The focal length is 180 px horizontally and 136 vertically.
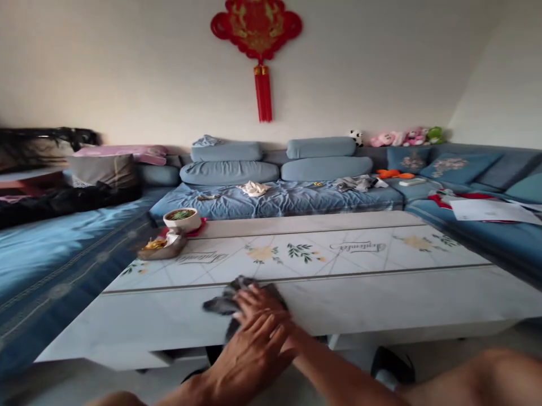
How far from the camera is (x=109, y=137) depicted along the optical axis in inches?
67.90

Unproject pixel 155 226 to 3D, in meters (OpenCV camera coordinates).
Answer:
(-0.804, 0.212, 1.277)

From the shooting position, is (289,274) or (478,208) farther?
(478,208)

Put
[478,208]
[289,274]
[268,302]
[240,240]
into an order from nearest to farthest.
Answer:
[268,302], [289,274], [240,240], [478,208]

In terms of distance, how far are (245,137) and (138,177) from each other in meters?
1.025

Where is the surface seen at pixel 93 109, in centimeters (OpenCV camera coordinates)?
(-150.5, -106.2, 157.9)

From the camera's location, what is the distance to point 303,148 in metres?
1.607

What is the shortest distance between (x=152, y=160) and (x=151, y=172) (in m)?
0.149

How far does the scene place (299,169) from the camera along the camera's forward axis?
5.330 ft

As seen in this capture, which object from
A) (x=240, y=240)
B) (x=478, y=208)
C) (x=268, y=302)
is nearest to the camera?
(x=268, y=302)

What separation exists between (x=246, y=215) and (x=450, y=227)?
125.1 centimetres

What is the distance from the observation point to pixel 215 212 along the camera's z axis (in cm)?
122.9

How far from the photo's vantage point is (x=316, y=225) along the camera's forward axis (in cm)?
81.5

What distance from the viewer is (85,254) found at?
0.880 meters

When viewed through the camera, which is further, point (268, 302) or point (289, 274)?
point (289, 274)

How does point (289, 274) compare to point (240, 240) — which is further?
point (240, 240)

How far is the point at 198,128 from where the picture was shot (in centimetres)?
163.8

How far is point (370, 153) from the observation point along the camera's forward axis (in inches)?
69.24

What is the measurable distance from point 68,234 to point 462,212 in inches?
84.66

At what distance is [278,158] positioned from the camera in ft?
5.340

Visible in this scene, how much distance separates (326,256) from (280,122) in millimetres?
1594

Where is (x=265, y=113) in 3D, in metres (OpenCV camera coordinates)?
(-0.046, -1.041, 1.531)

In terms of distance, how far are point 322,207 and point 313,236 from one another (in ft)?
1.808
